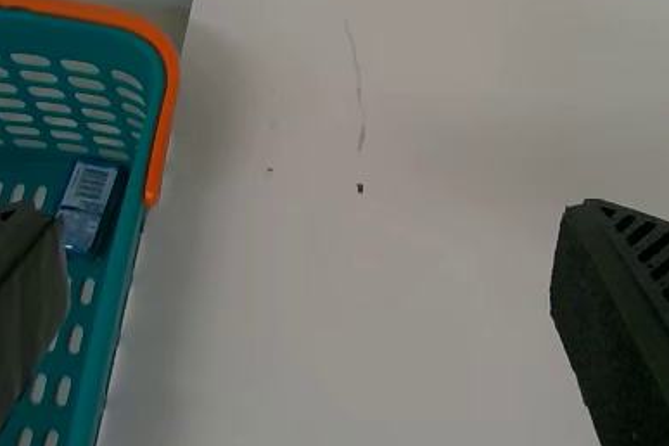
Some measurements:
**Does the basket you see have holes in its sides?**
Yes, its sides have rows of holes.

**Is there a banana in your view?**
No, I don't see a banana.

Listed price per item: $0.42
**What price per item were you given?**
$0.42 per item

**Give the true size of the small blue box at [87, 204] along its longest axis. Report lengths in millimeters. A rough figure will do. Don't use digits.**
Seventy millimetres.

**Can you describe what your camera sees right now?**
I see a pale, mostly bare surface with a few dark marks, part of a plastic basket with a small package inside on the left, and dark gripper fingers at the edges.

